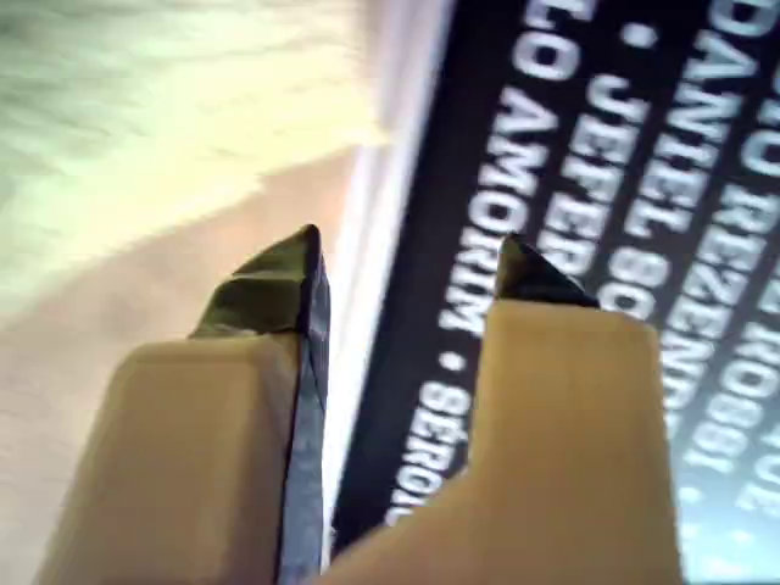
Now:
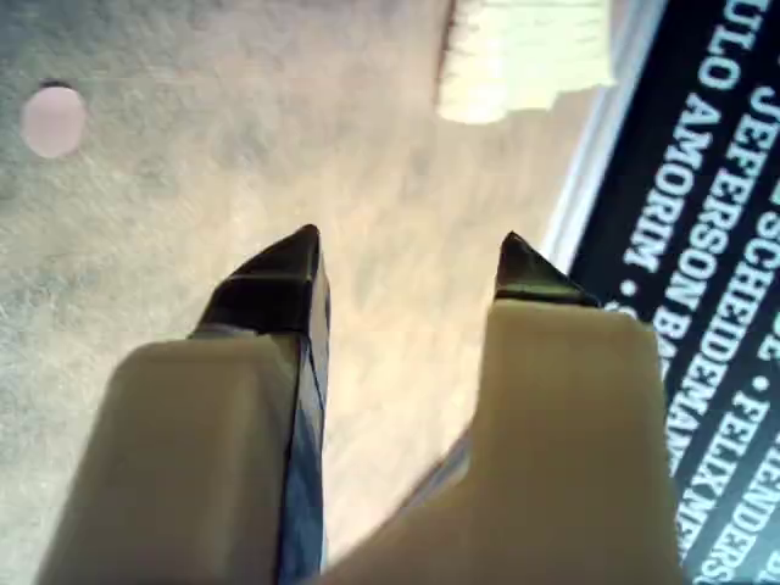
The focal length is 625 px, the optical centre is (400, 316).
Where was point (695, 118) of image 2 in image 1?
[514, 124]
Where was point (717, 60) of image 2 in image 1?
[535, 39]
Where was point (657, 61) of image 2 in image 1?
[452, 43]
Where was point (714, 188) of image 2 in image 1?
[550, 220]
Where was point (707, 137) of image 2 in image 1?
[533, 150]
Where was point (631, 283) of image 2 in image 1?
[454, 355]
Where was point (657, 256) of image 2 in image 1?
[482, 316]
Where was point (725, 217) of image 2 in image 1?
[569, 258]
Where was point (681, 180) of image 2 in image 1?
[508, 213]
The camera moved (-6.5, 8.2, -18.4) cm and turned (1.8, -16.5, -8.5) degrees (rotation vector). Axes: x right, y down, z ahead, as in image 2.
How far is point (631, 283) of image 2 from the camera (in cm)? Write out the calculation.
Same point in image 1: (454, 355)
Lens distortion: small
With the camera's turn undone = (454, 355) rotated by (-1.8, 16.5, 8.5) degrees = (637, 400)
Shift in y = 400 - 283 = 117 px
Pixels from centre = 400 - 316 = 84 px
Depth = (focal length × move down - pixels from centre × move ahead) / shift = (625 × 8.2 - 84 × (-18.4)) / 117 = (5125 - (-1545.6)) / 117 = 6670.6 / 117 = 57.0 cm
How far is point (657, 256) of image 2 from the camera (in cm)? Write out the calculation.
Same point in image 1: (482, 316)
Lens distortion: small
With the camera's turn undone = (482, 316) rotated by (-1.8, 16.5, 8.5) degrees = (675, 364)
Shift in y = 364 - 256 = 108 px
Pixels from centre = 364 - 316 = 48 px
Depth = (focal length × move down - pixels from centre × move ahead) / shift = (625 × 8.2 - 48 × (-18.4)) / 108 = (5125 - (-883.2)) / 108 = 6008.2 / 108 = 55.6 cm
